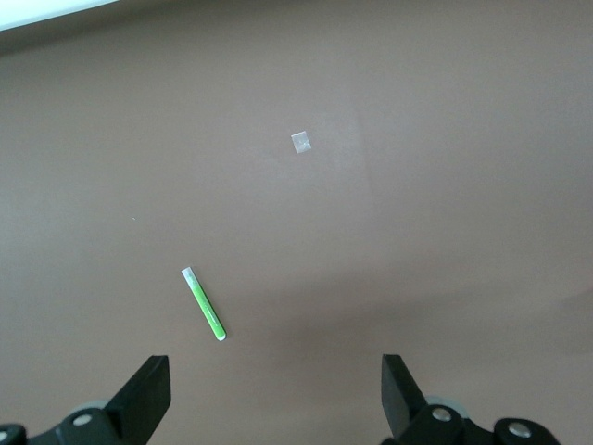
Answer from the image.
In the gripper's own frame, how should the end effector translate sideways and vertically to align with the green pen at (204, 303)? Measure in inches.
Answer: 5.7 inches to the left and 3.9 inches down
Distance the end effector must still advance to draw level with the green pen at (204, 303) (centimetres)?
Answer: 41.2 centimetres
